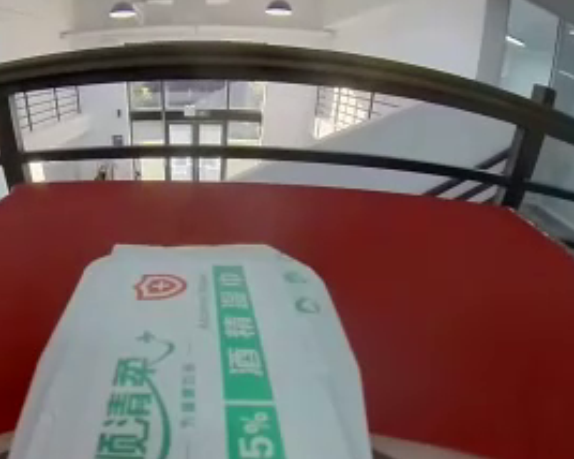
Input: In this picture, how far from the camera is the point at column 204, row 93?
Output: Around 794.7 centimetres.
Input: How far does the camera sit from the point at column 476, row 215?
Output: Depth: 72.8 centimetres.
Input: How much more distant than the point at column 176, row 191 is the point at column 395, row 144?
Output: It's 169.5 centimetres deeper.
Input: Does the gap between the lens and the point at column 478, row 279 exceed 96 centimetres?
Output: no
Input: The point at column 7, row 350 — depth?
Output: 20.5 centimetres from the camera.
